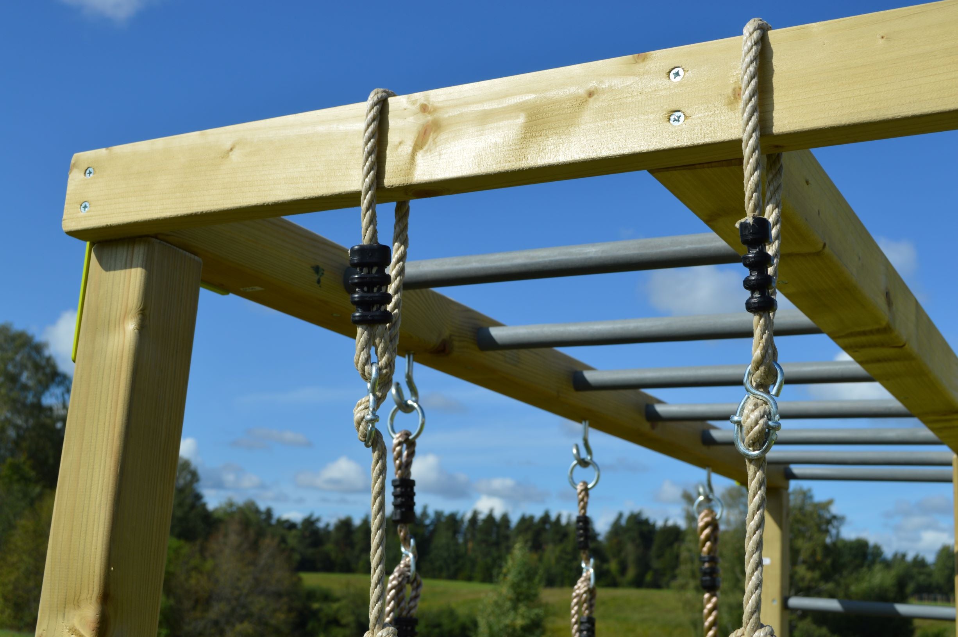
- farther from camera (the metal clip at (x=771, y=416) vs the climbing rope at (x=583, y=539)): the climbing rope
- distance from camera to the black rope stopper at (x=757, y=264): 94.8 cm
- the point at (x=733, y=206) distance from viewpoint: 107.9 cm
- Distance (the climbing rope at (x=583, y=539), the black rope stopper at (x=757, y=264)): 96.2 cm
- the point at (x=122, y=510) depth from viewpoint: 117.1 cm
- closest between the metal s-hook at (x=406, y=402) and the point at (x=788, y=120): the point at (x=788, y=120)
